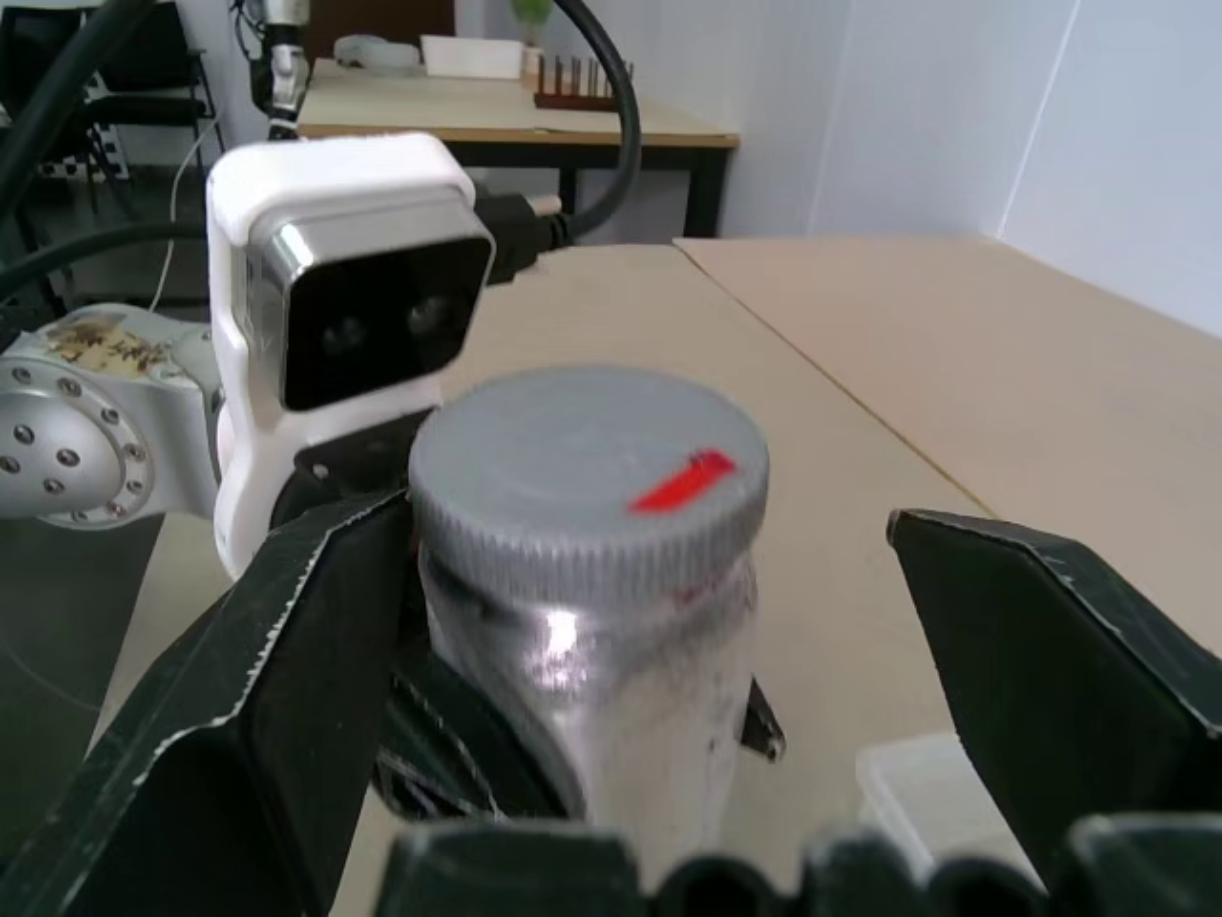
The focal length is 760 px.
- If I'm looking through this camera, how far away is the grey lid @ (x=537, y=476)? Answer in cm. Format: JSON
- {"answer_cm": 9.0}
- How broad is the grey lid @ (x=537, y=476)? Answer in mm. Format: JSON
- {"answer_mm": 43}
